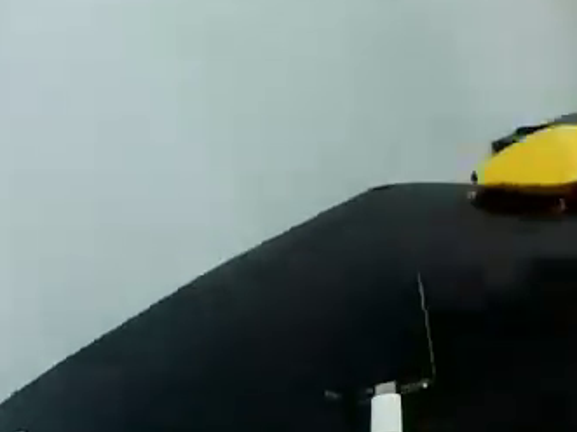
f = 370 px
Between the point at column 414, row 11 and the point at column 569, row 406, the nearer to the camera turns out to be the point at column 569, row 406.
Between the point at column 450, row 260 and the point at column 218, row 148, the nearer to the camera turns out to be the point at column 450, row 260.
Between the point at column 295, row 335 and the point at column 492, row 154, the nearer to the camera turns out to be the point at column 295, row 335.
